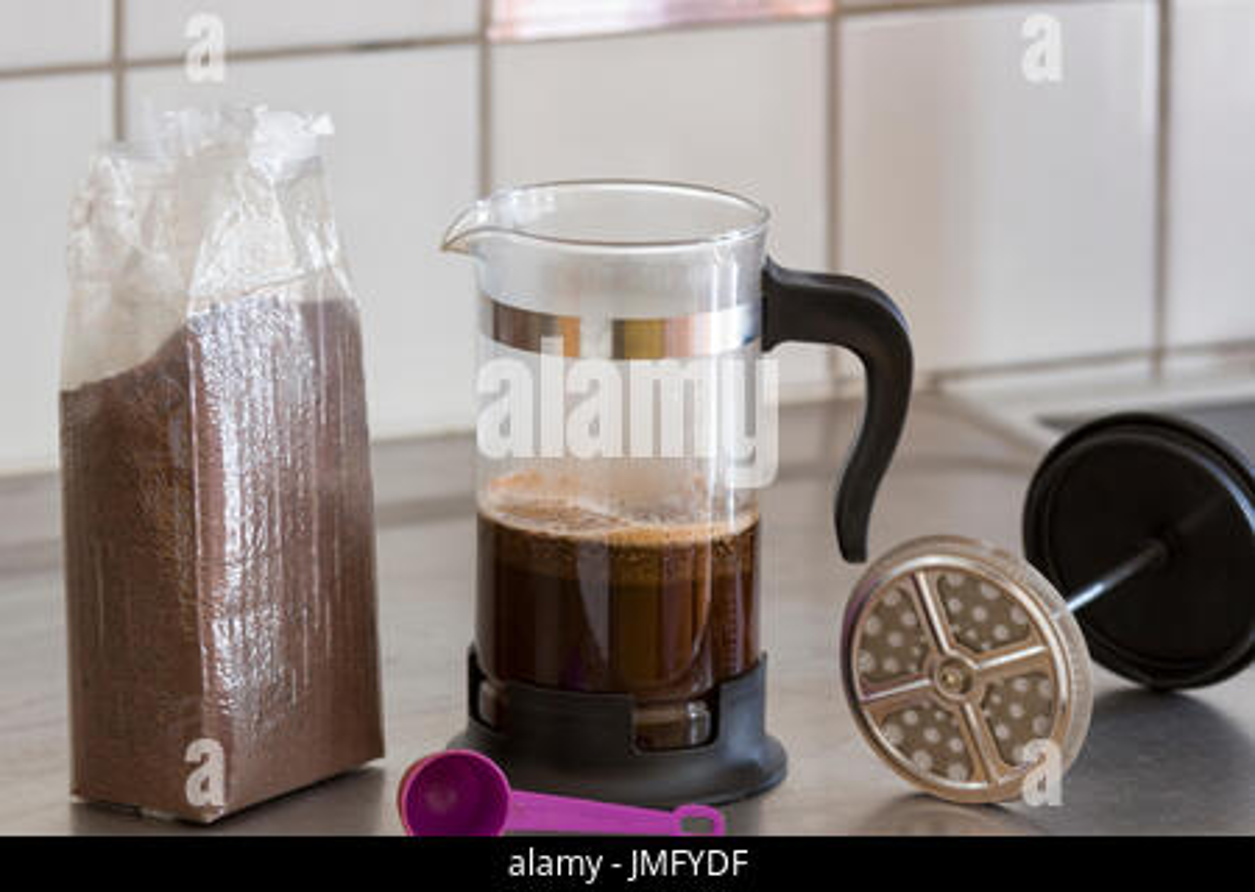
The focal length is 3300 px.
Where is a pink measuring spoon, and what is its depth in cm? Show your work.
Pixel: (508, 809)
Edges: (397, 790), (723, 829)
Apparent size = √((723 - 397)² + (829 - 790)²) = 328 px
True size ≈ 10.6 cm
Distance from the camera = focal length × true size / apparent size = 3300 × 10.6 / 328 = 106.6 cm
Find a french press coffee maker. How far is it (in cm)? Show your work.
Pixel: (640, 478)
Edges: (617, 795), (667, 188)
Apparent size = √((667 - 617)² + (795 - 188)²) = 609 px
True size ≈ 20.0 cm
Distance from the camera = focal length × true size / apparent size = 3300 × 20.0 / 609 = 108.4 cm
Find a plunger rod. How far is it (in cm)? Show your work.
Pixel: (1119, 575)
Edges: (1069, 606), (1164, 544)
Apparent size = √((1164 - 1069)² + (606 - 544)²) = 113 px
True size ≈ 4.0 cm
Distance from the camera = focal length × true size / apparent size = 3300 × 4.0 / 113 = 116.8 cm
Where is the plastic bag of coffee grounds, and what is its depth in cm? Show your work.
Pixel: (213, 472)
Edges: (207, 115), (218, 812)
Apparent size = √((218 - 207)² + (812 - 115)²) = 697 px
True size ≈ 22.3 cm
Distance from the camera = focal length × true size / apparent size = 3300 × 22.3 / 697 = 105.6 cm
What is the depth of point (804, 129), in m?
1.51
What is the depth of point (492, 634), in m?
1.10
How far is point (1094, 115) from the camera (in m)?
1.56
